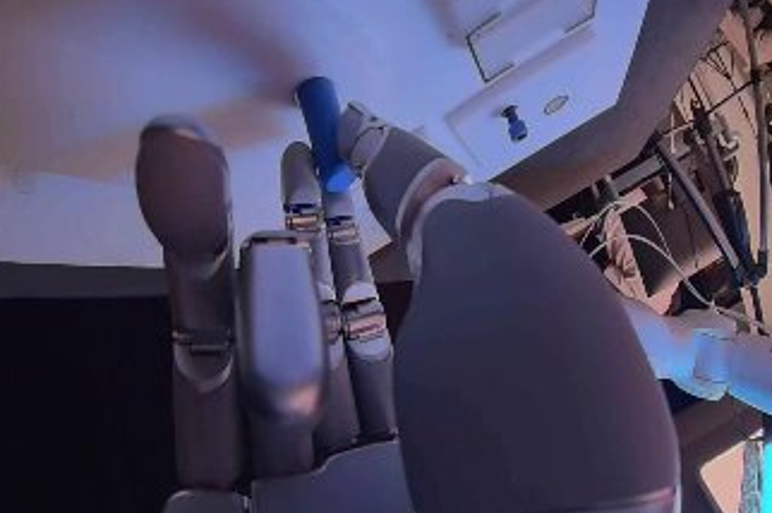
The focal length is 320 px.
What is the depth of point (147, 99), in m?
0.095
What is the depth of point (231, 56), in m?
0.105
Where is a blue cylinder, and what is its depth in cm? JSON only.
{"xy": [317, 101], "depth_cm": 12.0}
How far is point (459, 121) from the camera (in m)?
0.212
